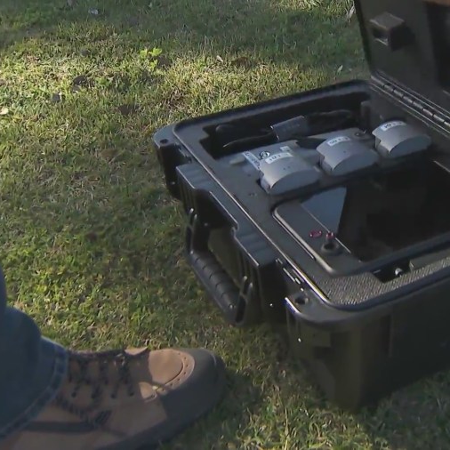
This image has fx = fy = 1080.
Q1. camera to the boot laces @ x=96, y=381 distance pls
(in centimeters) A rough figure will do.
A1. 107 centimeters

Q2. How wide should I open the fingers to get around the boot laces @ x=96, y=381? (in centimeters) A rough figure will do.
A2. 6 centimeters

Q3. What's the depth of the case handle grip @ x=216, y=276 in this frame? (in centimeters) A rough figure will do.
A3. 116 centimeters

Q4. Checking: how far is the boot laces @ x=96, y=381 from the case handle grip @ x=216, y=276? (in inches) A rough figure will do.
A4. 7 inches

